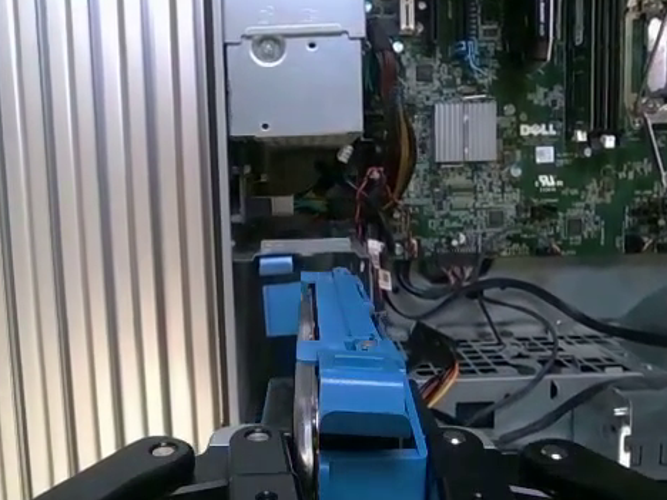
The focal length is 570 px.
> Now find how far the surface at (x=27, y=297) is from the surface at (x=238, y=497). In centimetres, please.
around 40.1 cm
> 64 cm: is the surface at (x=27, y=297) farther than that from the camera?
no
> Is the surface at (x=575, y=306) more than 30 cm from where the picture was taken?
yes
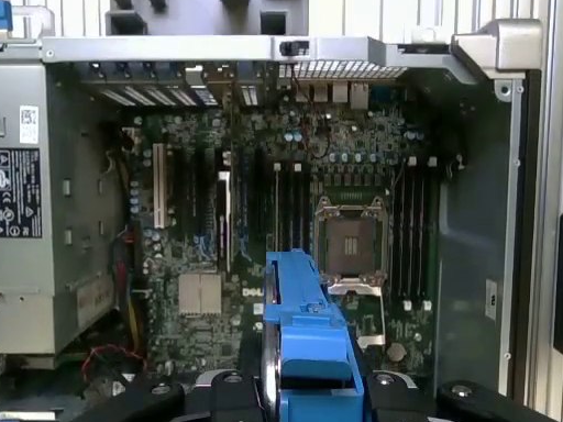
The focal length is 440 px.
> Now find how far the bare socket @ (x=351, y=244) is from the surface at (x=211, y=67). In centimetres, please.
around 22.6 cm
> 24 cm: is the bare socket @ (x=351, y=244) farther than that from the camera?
yes
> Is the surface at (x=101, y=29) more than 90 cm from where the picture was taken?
no
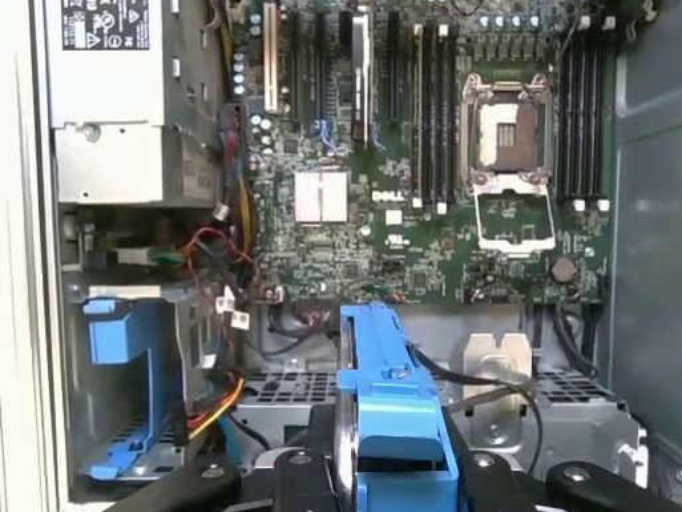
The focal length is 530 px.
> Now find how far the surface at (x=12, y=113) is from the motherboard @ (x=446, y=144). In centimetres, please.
around 38.2 cm
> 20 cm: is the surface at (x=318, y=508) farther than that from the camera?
no
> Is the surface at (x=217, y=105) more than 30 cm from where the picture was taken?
yes
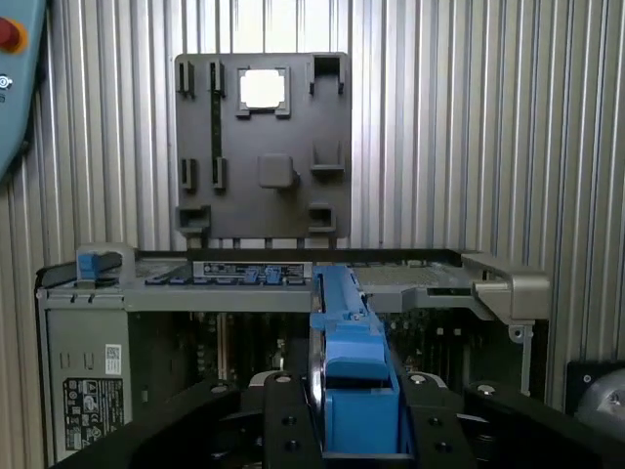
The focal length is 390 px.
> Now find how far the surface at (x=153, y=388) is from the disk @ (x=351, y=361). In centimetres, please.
around 31.2 cm
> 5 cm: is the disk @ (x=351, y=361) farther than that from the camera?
yes
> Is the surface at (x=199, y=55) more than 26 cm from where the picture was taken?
yes
